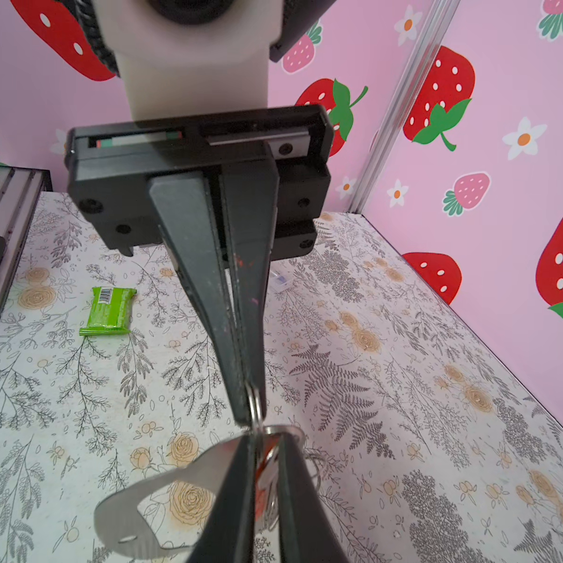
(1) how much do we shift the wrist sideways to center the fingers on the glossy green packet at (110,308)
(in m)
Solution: 0.188 m to the left
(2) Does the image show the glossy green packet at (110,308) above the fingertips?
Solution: Yes
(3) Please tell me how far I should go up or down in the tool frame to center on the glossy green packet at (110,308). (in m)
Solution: 0.123 m down
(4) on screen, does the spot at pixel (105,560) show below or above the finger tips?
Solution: Below
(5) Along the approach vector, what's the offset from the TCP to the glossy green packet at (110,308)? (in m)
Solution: Around 0.270 m
